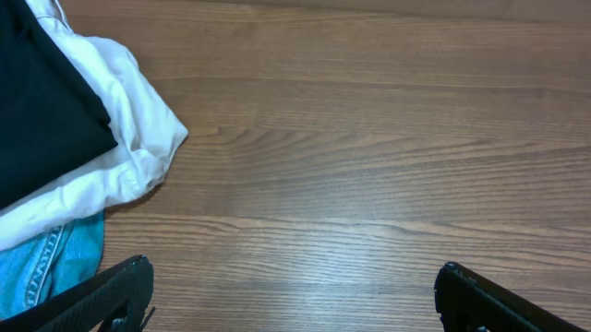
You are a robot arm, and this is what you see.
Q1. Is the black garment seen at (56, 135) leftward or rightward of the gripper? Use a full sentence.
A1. Relative to the gripper, the black garment seen at (56, 135) is on the left.

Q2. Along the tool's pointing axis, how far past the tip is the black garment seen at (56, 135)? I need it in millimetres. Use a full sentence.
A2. The approach depth from the fingertips to the black garment seen at (56, 135) is about 178 mm.

